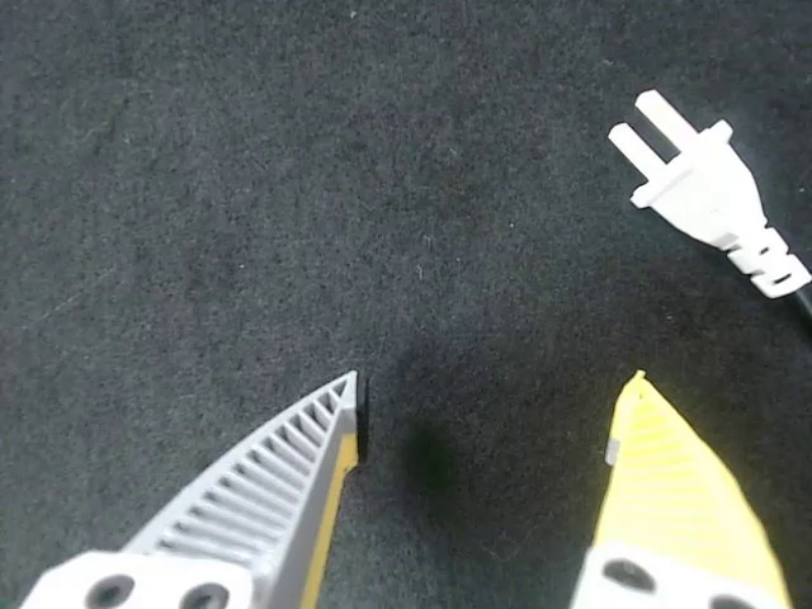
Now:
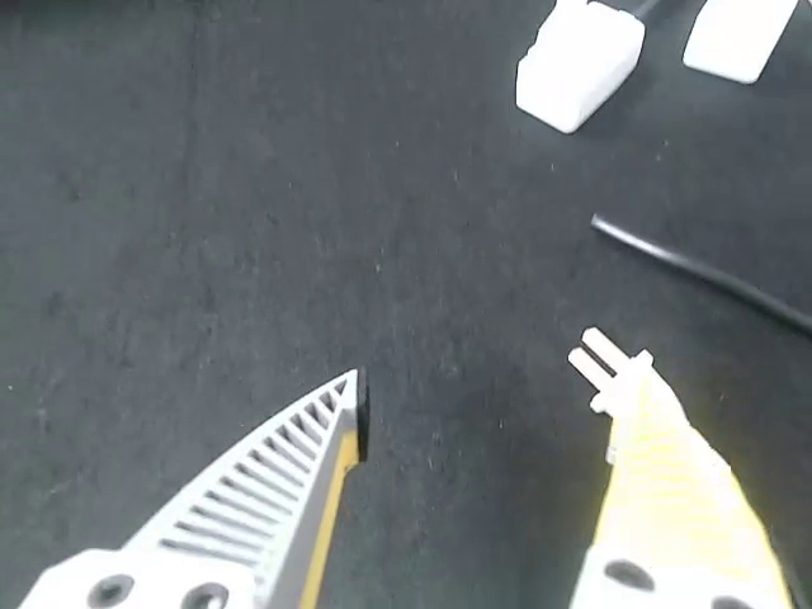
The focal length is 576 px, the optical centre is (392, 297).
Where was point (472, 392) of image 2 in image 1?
[476, 185]
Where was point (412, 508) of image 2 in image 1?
[397, 326]
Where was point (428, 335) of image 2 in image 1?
[420, 109]
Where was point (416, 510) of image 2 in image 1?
[401, 329]
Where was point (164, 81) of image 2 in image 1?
out of view
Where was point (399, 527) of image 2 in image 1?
[379, 348]
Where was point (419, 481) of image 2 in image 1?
[405, 295]
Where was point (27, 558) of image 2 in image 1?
out of view
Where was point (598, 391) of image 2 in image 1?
[641, 182]
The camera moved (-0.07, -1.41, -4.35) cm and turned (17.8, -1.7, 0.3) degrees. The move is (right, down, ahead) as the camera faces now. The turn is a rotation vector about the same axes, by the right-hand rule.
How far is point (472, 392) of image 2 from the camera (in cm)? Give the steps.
In image 1: (476, 185)
Lens distortion: small
Without the rotation = (476, 185) rotated by (-17.8, 1.7, -0.3) degrees = (492, 365)
Shift in y = 365 - 392 = -27 px
Pixels from centre = 365 - 297 = 68 px
Depth = (focal length × move down - pixels from centre × move ahead) / shift = (576 × (-1.41) - 68 × (-4.35)) / (-27) = (-812.16 - (-295.8)) / (-27) = -516.36 / (-27) = 19.1 cm
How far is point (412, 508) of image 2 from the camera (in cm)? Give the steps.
In image 1: (397, 326)
Lens distortion: small
Without the rotation = (397, 326) rotated by (-17.8, 1.7, -0.3) degrees = (416, 514)
Shift in y = 514 - 508 = 6 px, too small to triangulate
Estimated depth ≈ 17.7 cm
